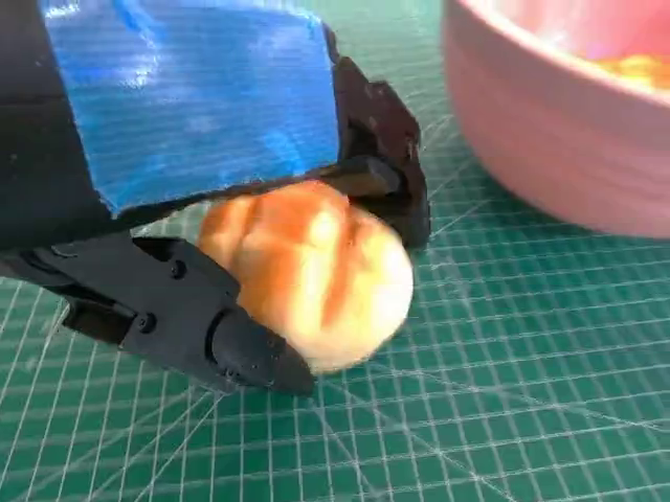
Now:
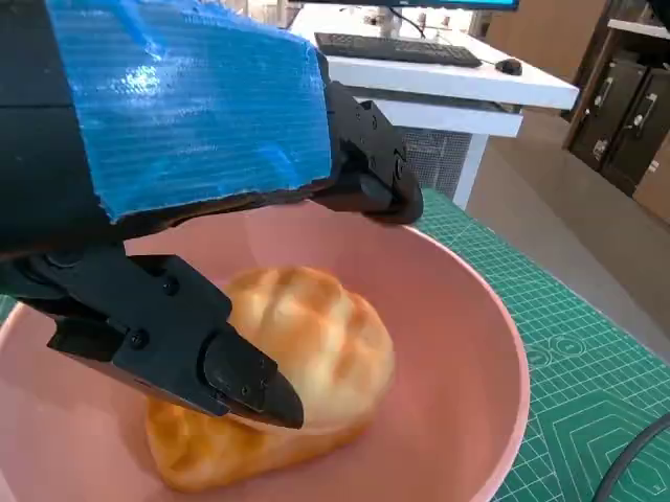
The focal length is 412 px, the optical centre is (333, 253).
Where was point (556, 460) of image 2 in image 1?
out of view
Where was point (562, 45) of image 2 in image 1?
out of view
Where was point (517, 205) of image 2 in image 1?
out of view
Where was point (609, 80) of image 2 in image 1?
out of view
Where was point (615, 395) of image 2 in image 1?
out of view
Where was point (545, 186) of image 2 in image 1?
out of view
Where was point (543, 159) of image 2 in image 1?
out of view
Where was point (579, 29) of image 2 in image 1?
out of view
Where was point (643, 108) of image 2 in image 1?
out of view
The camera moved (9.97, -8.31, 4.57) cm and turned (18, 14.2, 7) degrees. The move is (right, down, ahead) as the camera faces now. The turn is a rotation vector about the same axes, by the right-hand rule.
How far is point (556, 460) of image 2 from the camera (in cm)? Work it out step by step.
Match in image 1: out of view, so can't triangulate
Depth by eye ≈ 22.3 cm
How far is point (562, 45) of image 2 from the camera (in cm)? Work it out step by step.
Match in image 1: out of view, so can't triangulate
Depth by eye ≈ 324.2 cm
